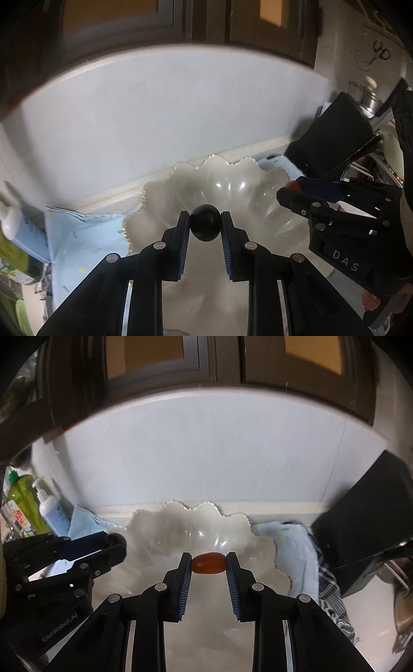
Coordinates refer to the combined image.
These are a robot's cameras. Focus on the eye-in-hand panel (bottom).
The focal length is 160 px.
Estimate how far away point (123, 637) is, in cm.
4.8
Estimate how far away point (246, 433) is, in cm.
19.8
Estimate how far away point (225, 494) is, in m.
0.28
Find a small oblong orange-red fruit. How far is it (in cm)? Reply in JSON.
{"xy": [208, 563], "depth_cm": 11.3}
